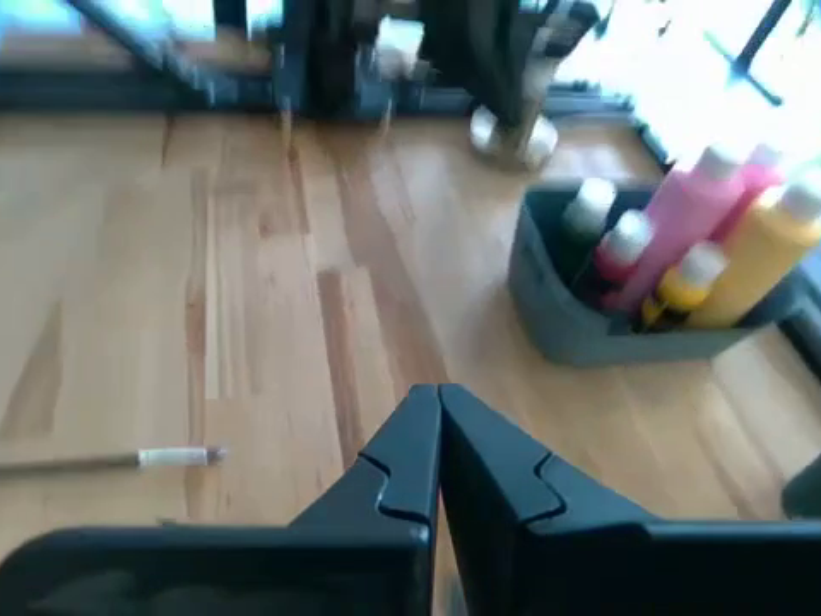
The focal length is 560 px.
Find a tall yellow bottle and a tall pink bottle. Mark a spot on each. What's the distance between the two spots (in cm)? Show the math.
Tall yellow bottle: pixel (782, 228), depth ≈ 36.4 cm
Tall pink bottle: pixel (698, 194), depth ≈ 37.9 cm
Difference across the image ≈ 5.5 cm
Depth difference = 37.9 - 36.4 = 1.5 cm
Straight-line distance = √(difference across the image² + depth difference²) = √(5.5² + 1.5²) = 5.7 cm
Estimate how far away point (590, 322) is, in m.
0.38
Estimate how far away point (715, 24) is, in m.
3.03
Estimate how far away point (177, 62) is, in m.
0.54
